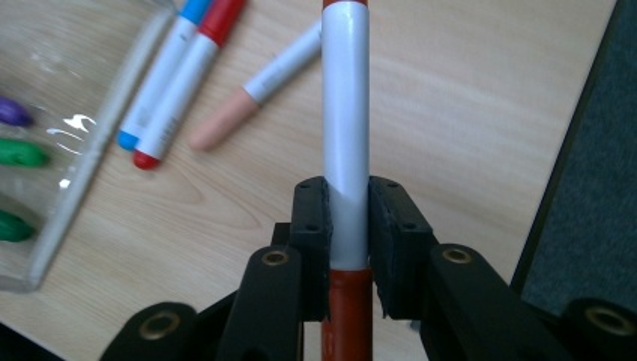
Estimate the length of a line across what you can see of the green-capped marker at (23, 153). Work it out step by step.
Real size ≈ 1.5 cm
Edge pixels: (22, 166), (24, 142)
Apparent size = √((24 − 22)² + (166 − 142)²) = 24 px
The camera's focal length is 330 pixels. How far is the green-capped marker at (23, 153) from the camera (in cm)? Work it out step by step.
Distance = focal length × real size / apparent size = 330 × 1.5 / 24 = 20.6 cm
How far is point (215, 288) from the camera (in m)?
0.192
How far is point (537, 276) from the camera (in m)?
0.762
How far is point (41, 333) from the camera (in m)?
0.195
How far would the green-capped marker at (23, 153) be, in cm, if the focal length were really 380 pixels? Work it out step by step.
Distance = focal length × real size / apparent size = 380 × 1.5 / 24 = 23.8 cm
